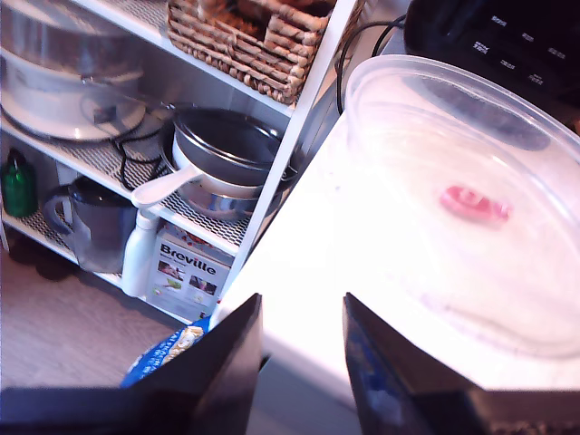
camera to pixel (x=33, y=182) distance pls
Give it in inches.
39.1 inches

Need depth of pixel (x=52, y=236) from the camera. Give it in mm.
1045 millimetres

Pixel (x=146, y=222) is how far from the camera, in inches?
32.9 inches

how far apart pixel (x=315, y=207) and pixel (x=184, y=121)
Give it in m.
0.507 metres

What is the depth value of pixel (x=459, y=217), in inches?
13.0 inches

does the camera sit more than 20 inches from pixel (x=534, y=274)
No

